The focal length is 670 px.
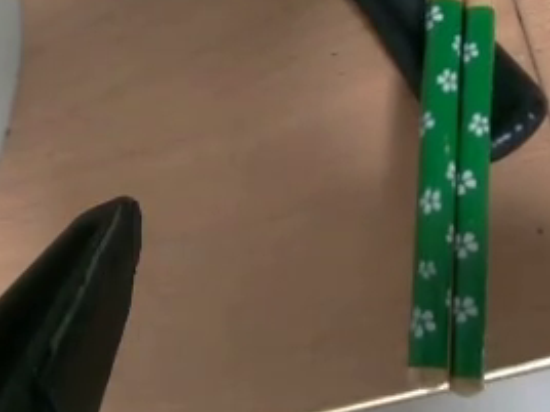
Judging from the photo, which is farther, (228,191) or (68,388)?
(228,191)

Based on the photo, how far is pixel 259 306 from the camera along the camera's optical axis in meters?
0.16

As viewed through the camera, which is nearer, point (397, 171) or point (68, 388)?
point (68, 388)

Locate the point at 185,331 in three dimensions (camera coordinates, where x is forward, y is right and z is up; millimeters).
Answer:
(167, -21, -31)

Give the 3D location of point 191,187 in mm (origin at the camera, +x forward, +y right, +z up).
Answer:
(173, -20, 4)

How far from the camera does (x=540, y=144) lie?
0.503 feet

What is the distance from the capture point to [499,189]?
154 mm

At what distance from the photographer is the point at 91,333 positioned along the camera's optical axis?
0.367 ft

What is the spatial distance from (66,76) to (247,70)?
0.05m

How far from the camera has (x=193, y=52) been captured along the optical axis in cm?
17.9

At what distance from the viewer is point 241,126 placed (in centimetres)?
17.3

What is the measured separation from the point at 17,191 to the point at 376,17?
102 millimetres

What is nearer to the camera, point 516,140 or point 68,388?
point 68,388

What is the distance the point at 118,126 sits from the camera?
18.1 cm

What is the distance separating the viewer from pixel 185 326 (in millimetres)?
167

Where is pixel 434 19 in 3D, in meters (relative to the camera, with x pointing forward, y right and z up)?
(0.149, 0.036, 0.042)

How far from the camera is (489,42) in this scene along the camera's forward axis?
0.480ft

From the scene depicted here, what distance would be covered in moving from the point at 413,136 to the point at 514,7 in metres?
0.04

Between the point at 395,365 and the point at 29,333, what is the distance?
85 millimetres

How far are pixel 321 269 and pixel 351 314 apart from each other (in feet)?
0.04
